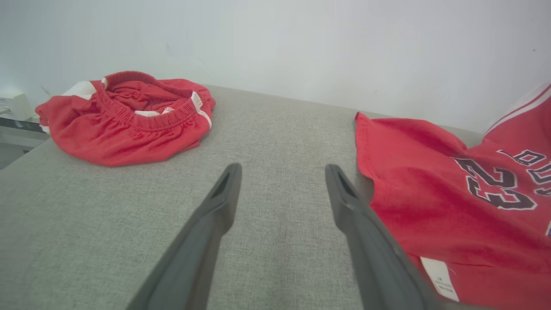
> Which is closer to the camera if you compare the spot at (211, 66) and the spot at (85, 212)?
the spot at (85, 212)
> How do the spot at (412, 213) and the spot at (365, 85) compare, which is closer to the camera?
the spot at (412, 213)
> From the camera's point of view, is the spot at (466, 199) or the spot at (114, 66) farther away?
the spot at (114, 66)
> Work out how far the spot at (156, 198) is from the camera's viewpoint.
~194 millimeters
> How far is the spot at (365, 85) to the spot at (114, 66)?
~722 millimeters
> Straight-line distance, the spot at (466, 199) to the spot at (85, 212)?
~370 millimeters
